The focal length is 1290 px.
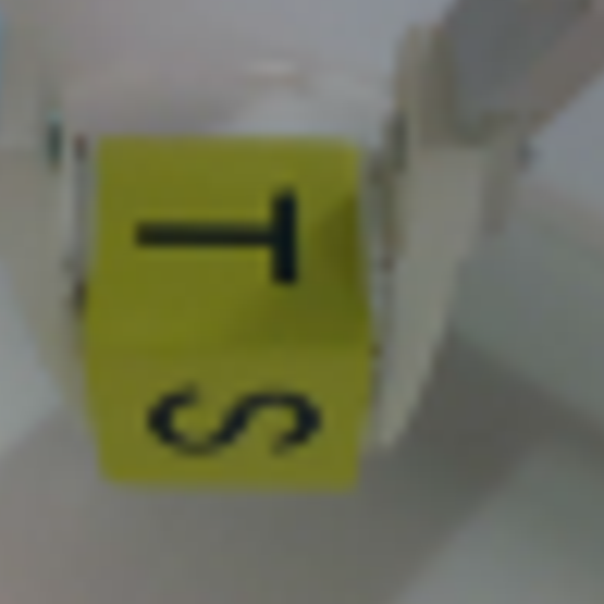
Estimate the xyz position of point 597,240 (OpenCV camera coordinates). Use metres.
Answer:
(0.064, -0.013, 0.286)

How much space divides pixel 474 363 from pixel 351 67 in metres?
0.085

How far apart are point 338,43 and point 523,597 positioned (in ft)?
0.469

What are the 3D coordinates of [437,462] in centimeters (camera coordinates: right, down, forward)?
(2.6, 3.1, 24.9)

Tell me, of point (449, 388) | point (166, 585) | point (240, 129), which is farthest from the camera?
point (240, 129)

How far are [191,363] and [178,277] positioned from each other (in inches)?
0.47

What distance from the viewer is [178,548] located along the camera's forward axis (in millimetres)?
235

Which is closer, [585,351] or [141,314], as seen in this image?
[141,314]

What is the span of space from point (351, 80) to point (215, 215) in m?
0.136

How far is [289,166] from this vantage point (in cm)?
18.6

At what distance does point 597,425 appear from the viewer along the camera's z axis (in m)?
0.257

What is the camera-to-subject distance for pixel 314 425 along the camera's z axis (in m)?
0.193

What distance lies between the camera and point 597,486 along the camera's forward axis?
24.9cm

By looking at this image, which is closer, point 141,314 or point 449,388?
point 141,314

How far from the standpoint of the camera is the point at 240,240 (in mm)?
180

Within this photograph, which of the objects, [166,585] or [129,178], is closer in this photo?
[129,178]

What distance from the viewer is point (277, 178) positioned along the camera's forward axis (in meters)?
0.185

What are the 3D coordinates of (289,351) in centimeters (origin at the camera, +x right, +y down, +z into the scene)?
(-0.2, 0.7, 17.5)

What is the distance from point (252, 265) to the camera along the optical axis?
17.9cm

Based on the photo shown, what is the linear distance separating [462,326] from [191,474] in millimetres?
86

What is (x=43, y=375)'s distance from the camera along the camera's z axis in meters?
0.258

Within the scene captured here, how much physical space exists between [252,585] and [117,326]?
0.076m

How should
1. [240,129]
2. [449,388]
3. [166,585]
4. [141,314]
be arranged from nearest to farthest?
[141,314]
[166,585]
[449,388]
[240,129]
